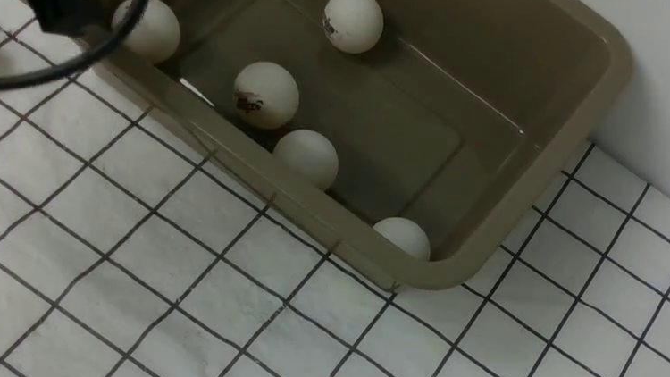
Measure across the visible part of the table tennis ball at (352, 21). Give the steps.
Actual size ≈ 4.0 cm
Edges: (323, 21), (383, 21)
Size in pixels = 383 - 323 = 60 px
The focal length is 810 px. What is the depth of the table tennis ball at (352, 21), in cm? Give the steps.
Distance from the camera = focal length × actual size / size in pixels = 810 × 4.0 / 60 = 54.0 cm
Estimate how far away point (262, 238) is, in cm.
49.4
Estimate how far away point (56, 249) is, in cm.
46.1
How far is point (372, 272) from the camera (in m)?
0.49
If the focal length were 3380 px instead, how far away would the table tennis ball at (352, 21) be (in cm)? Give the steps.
Distance from the camera = focal length × actual size / size in pixels = 3380 × 4.0 / 60 = 225.3 cm
